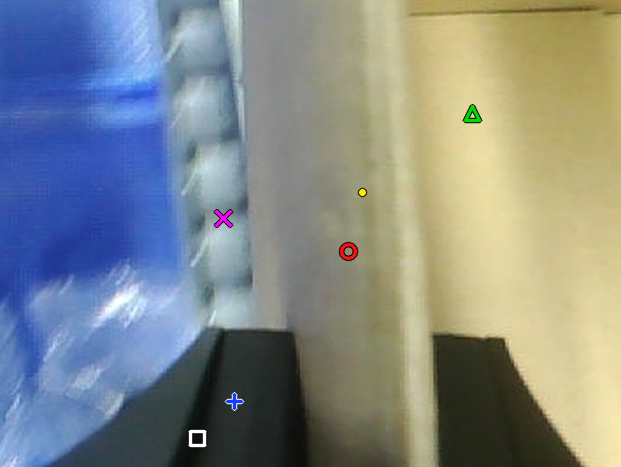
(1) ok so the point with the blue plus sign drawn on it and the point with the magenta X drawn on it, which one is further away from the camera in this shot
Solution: point with the magenta X drawn on it
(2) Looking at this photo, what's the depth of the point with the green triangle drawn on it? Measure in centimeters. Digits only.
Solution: 33.3
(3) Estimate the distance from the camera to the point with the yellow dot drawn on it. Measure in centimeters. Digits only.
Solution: 9.0
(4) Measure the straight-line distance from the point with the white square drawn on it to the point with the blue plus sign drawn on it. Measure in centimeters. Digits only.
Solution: 0.8
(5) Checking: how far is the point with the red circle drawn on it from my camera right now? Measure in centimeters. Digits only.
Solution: 9.0
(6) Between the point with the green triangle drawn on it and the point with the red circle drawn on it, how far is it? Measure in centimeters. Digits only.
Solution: 25.5
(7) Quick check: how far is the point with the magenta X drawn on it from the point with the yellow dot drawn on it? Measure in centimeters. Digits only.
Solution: 30.3
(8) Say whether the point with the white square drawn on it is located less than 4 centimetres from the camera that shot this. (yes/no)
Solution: no
